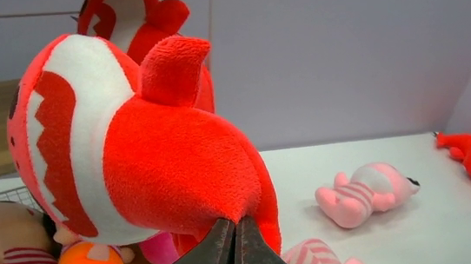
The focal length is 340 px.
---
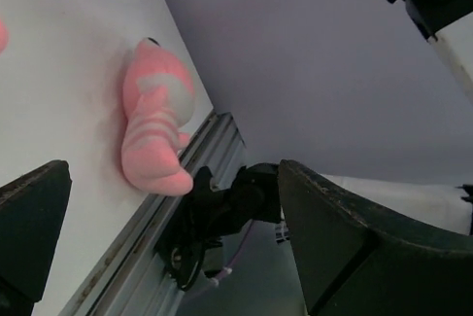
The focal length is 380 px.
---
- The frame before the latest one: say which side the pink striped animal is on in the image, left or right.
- right
